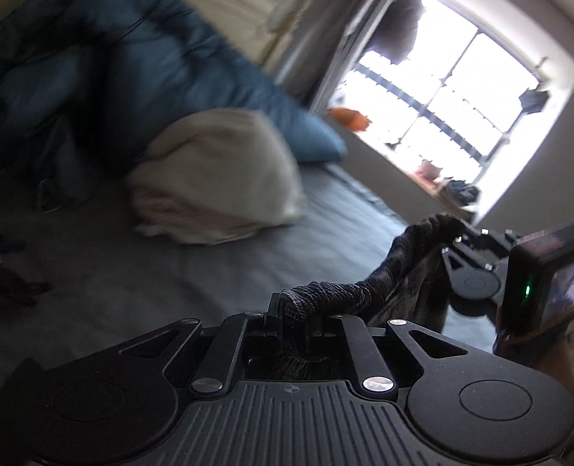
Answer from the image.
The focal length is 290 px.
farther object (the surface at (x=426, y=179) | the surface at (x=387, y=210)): the surface at (x=426, y=179)
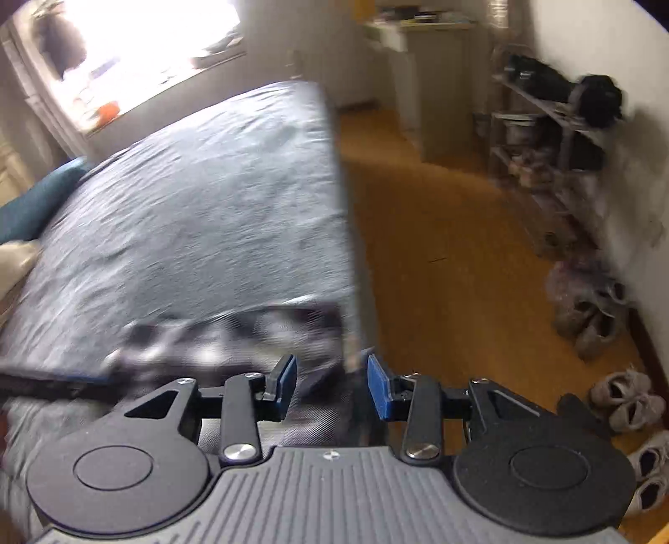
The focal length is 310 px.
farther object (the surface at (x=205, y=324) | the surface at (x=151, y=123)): the surface at (x=151, y=123)
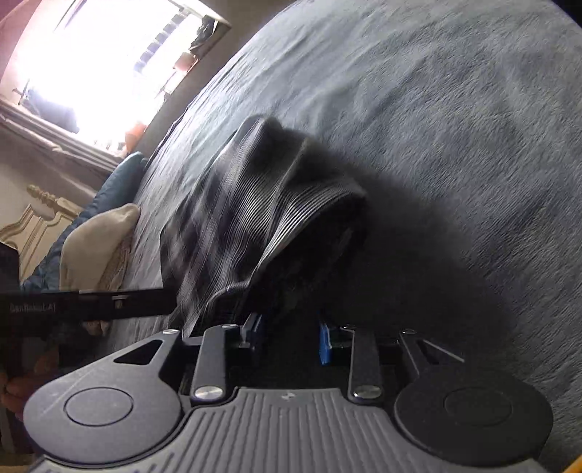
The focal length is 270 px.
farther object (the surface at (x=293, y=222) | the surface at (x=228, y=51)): the surface at (x=228, y=51)
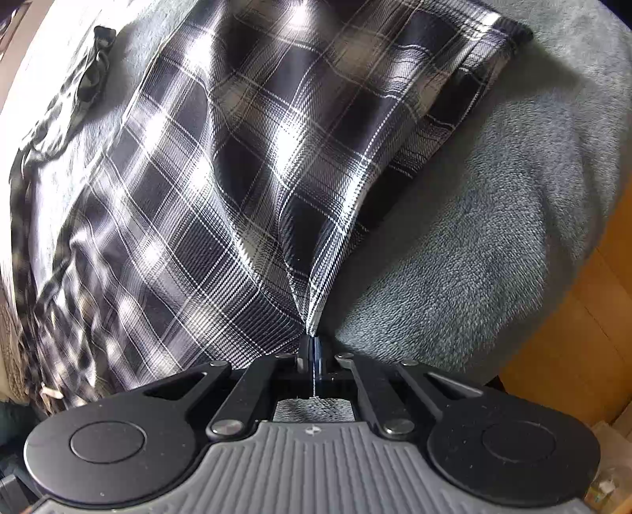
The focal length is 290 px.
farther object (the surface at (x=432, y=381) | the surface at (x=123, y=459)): the surface at (x=432, y=381)
